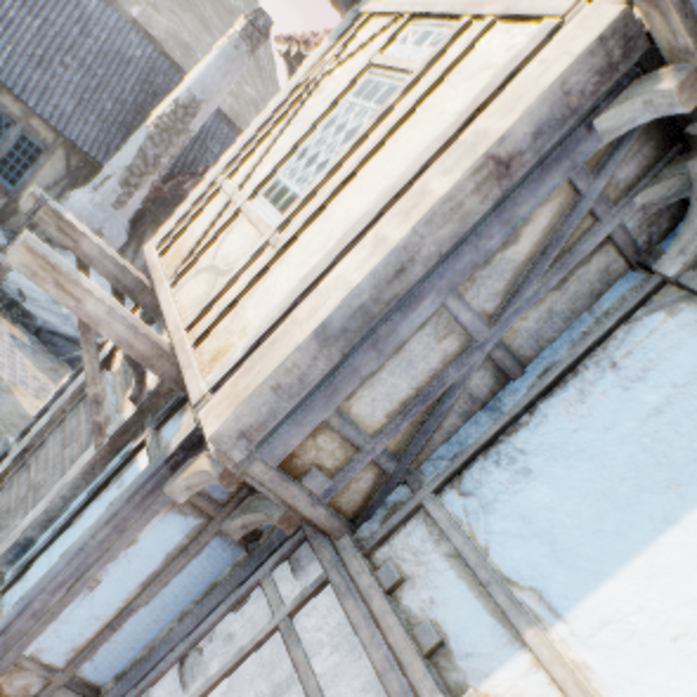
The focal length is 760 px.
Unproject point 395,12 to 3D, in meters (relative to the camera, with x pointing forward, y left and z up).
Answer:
(6.37, -0.32, 2.54)

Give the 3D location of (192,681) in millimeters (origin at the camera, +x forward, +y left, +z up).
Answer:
(4783, 1059, -2262)

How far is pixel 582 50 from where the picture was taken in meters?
4.07

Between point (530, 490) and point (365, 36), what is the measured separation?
431 centimetres

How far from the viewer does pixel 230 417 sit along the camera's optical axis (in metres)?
4.19

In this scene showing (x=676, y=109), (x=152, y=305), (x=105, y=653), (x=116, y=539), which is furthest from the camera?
(x=152, y=305)

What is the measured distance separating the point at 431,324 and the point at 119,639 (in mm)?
3222

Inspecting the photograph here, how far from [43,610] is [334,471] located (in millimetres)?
2337

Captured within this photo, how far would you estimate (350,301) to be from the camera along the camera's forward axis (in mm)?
4160

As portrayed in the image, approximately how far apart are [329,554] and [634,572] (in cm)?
184

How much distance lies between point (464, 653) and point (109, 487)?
2774 mm

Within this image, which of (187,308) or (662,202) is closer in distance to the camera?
(662,202)

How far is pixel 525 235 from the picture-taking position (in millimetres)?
4308

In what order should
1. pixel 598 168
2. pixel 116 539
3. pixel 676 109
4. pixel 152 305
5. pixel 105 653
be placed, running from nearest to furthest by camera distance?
pixel 676 109, pixel 598 168, pixel 116 539, pixel 105 653, pixel 152 305

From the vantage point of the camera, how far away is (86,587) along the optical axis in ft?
16.1

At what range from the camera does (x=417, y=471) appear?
15.4ft

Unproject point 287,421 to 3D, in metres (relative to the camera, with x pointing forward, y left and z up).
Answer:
(4.25, 0.36, -0.43)

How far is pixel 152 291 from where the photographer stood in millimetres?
6538

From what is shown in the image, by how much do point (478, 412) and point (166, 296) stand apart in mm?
2781

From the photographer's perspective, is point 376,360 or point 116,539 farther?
point 116,539

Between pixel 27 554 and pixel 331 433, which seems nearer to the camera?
pixel 331 433

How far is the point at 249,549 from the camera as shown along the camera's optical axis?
17.0ft

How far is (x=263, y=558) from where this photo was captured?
5.02 metres
